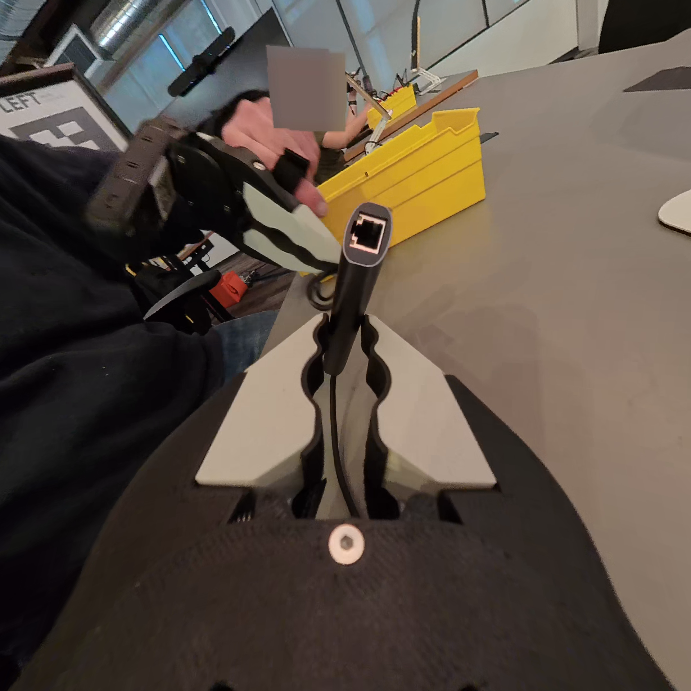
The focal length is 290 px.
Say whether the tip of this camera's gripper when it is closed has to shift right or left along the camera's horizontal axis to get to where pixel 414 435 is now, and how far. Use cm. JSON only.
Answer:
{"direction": "right", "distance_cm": 1.7}

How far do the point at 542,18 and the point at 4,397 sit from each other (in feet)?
19.09

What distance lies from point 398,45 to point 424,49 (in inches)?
13.61

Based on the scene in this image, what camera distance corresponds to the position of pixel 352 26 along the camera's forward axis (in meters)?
3.70

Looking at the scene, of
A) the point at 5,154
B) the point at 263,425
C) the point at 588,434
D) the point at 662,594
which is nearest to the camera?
the point at 263,425

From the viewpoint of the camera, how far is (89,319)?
12.26 inches

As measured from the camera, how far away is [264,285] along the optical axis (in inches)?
127.30

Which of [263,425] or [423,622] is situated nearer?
[423,622]

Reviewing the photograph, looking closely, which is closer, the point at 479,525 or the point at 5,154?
the point at 479,525

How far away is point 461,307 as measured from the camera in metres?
0.26

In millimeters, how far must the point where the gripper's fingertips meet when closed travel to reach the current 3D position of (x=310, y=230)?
106

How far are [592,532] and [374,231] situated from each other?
14.9 centimetres

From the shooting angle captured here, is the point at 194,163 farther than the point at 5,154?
No

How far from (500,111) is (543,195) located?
0.59m

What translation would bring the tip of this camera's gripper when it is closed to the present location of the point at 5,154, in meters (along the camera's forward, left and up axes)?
(0.153, 0.359, 0.187)

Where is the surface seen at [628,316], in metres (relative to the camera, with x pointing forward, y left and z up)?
(0.178, -0.174, 0.018)

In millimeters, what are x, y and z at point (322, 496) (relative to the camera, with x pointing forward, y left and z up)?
(193, 15, -101)

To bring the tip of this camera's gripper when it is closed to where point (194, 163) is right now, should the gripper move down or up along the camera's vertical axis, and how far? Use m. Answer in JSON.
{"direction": "up", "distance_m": 0.119}

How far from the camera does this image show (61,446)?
23.8cm

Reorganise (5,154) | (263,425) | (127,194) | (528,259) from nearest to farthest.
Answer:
(263,425) < (127,194) < (528,259) < (5,154)

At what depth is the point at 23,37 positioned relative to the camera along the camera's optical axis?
10.384 ft

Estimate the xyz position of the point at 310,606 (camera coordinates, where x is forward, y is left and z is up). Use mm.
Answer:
(43, 5, -38)

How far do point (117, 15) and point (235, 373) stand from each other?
203.54 inches

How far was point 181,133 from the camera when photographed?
0.687ft

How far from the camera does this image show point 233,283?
3218 millimetres

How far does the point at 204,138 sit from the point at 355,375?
21.4 cm

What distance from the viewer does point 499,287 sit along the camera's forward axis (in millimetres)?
255
